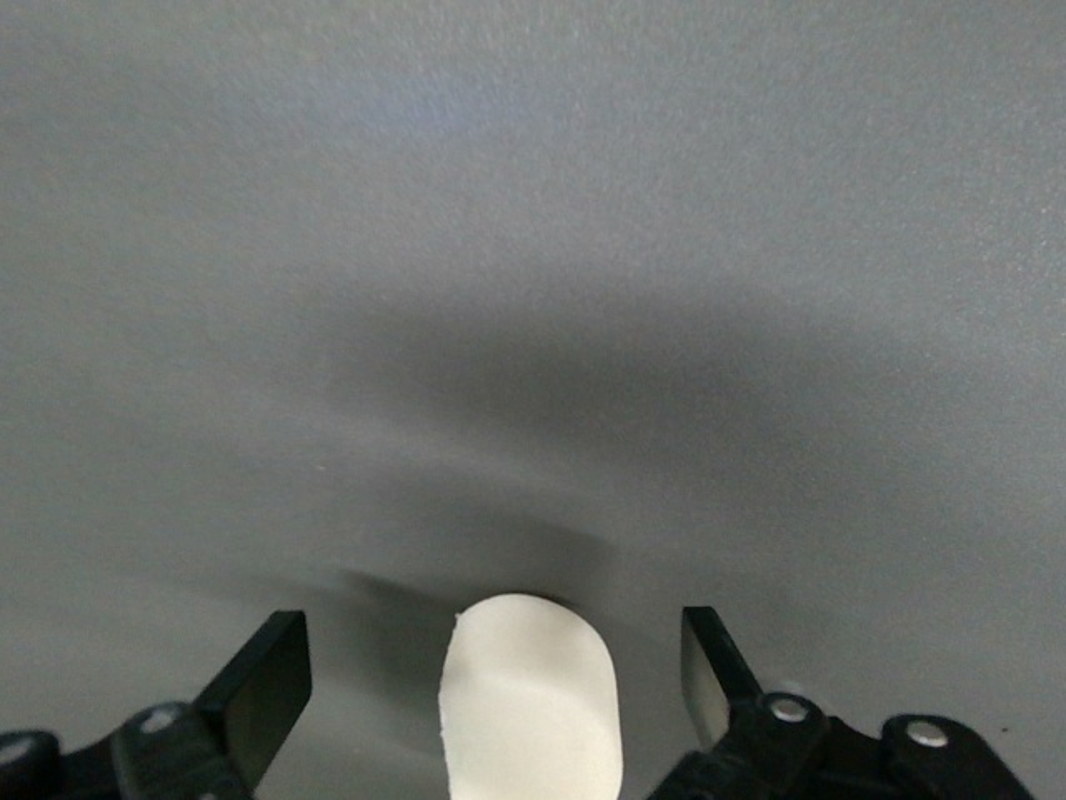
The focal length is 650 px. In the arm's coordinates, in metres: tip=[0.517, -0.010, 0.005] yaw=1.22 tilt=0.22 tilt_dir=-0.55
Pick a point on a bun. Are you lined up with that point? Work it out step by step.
Bun: pixel (532, 699)
Going straight down, the gripper lands at: (497, 651)
Gap right in the picture ≈ 0.010 m
Gap up in the picture ≈ 0.004 m
Picture right, in the arm's axes = (cos(yaw), sin(yaw)) = (cos(1.22), sin(1.22)) = (0.344, 0.939)
Picture up, in the arm's axes = (-sin(yaw), cos(yaw)) = (-0.939, 0.344)
Move = gap right * picture right + gap up * picture up = 0.010 * (0.344, 0.939) + 0.004 * (-0.939, 0.344) = (0.000, 0.011) m
Goal = tip + move = (0.517, -0.010) + (0.000, 0.011) = (0.517, 0.001) m
Distance to move = sqrt(0.000^2 + 0.011^2) = 0.011 m
Lined up (within 0.02 m)? 0.011 < 0.02, so yes
